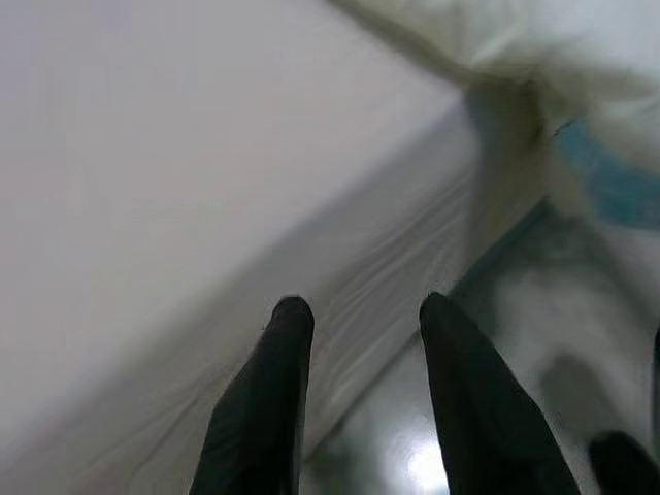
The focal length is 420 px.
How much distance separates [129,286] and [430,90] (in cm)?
17.4

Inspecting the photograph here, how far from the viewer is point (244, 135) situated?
0.709 ft

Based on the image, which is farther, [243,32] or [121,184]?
[243,32]

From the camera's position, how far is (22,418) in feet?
0.554

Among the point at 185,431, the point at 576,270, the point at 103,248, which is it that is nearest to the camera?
the point at 103,248

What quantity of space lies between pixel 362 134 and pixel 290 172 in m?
0.041

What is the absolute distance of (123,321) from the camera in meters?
0.179

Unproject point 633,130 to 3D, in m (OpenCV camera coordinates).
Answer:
(0.123, -0.048, 0.172)

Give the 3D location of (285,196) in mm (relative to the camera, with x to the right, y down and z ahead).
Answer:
(-23, -24, 199)

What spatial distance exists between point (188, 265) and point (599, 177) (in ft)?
0.675

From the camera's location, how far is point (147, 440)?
0.210 meters

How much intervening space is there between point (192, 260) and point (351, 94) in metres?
0.118

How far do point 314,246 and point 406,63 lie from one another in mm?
112

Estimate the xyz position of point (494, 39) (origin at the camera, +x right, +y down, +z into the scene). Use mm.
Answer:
(74, -96, 193)

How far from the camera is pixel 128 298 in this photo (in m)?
0.182

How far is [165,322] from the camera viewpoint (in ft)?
0.600

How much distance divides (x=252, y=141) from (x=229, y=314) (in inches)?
3.43

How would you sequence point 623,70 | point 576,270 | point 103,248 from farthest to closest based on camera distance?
point 576,270 → point 103,248 → point 623,70

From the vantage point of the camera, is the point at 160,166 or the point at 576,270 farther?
the point at 576,270

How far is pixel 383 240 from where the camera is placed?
0.768 feet

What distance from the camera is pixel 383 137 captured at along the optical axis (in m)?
0.210

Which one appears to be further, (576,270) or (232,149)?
(576,270)

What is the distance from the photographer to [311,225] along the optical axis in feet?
0.657
